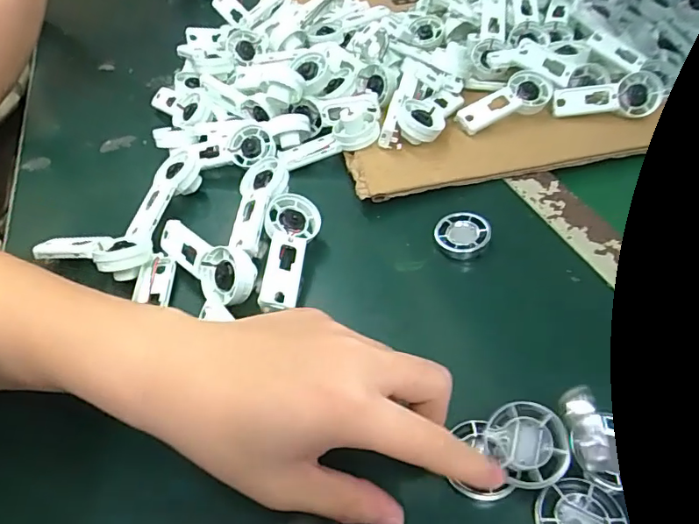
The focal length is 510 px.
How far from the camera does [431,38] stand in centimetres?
56.9

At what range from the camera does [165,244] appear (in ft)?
1.254

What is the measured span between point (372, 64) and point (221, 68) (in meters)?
0.150

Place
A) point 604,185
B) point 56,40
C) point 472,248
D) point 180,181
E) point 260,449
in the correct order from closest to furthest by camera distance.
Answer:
point 260,449 → point 472,248 → point 180,181 → point 604,185 → point 56,40

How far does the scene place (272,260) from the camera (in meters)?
0.346

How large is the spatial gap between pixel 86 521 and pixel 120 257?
0.548 feet

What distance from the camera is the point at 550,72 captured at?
472 millimetres

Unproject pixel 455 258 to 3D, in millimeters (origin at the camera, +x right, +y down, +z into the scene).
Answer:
(76, -2, 366)

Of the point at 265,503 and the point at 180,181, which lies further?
the point at 180,181

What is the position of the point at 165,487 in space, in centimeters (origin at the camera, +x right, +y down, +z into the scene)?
(-9.3, 11.4, 25.7)

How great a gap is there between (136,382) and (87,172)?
0.361 metres

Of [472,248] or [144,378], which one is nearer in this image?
[144,378]

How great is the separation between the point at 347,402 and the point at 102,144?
0.429 meters

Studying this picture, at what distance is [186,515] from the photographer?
251 millimetres

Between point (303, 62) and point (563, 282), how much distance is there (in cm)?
30.5

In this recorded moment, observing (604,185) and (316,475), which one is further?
(604,185)

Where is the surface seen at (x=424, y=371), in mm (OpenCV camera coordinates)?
(35, 51, 237)

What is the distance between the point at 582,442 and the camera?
23.3cm

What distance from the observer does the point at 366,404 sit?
20.6cm

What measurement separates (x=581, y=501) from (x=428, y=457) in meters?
0.087

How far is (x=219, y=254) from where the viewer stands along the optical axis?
1.132 ft

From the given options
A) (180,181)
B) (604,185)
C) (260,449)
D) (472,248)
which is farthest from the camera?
(604,185)

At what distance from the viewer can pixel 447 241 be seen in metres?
0.372
